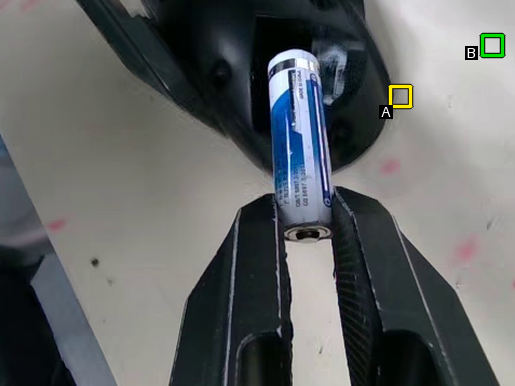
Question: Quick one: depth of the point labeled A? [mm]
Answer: The range from the camera to the point labeled A is 152 mm.

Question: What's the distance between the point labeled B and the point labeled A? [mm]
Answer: Measured in 3D, the distance from the point labeled B to the point labeled A is 37 mm.

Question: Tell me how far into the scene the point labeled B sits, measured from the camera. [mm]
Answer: The point labeled B is at a depth of 147 mm.

